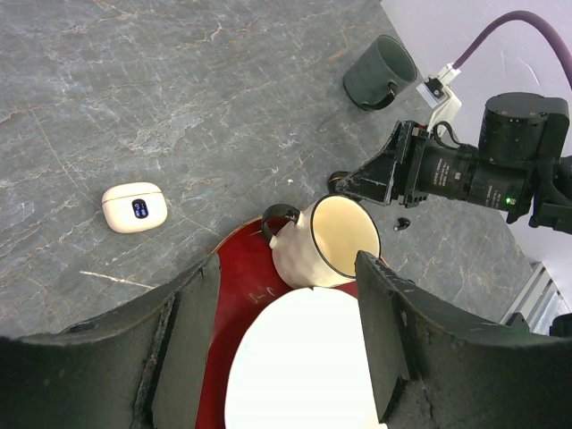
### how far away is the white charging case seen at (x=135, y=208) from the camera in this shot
12.2 inches

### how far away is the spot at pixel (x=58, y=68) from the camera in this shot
13.4 inches

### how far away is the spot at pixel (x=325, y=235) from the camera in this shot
16.3 inches

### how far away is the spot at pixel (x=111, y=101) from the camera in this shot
14.1 inches

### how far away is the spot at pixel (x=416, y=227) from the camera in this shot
22.2 inches

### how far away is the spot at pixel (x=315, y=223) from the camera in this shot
15.9 inches

